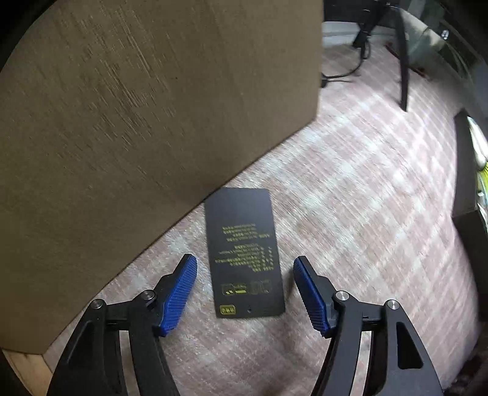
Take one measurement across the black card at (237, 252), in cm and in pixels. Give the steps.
Actual span ≈ 5.1 cm
Endpoints: (209, 256), (277, 248)
Apparent span = √((277 - 209)² + (256 - 248)²) = 68 px
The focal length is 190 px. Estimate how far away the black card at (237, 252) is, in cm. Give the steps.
Depth = focal length · actual span / apparent span = 190 · 5.1 / 68 = 14.2 cm
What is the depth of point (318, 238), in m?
0.13
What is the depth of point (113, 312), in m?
0.06
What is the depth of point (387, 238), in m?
0.13
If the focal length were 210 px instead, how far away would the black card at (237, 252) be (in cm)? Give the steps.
Depth = focal length · actual span / apparent span = 210 · 5.1 / 68 = 15.8 cm
